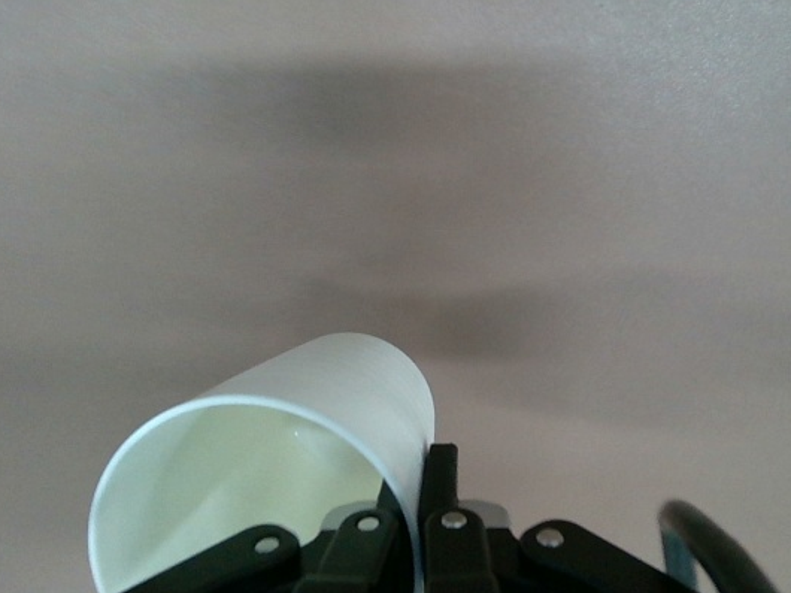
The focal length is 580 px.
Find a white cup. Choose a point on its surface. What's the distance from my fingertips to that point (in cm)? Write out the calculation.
Where the fingertips would meet: pixel (423, 474), depth ≈ 16.4 cm
White cup: pixel (300, 436), depth ≈ 20.4 cm
Ahead = object depth - fingertip depth = 20.4 - 16.4 = 4.0 cm
Right of the fingertips ≈ -4.6 cm
Down from the fingertips ≈ 0.2 cm
Distance = √(ahead² + right² + down²) = √(4.0² + (-4.6)² + 0.2²) = 6.1 cm
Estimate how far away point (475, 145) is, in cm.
22.6
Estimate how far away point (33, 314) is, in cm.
27.4
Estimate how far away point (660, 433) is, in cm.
25.6
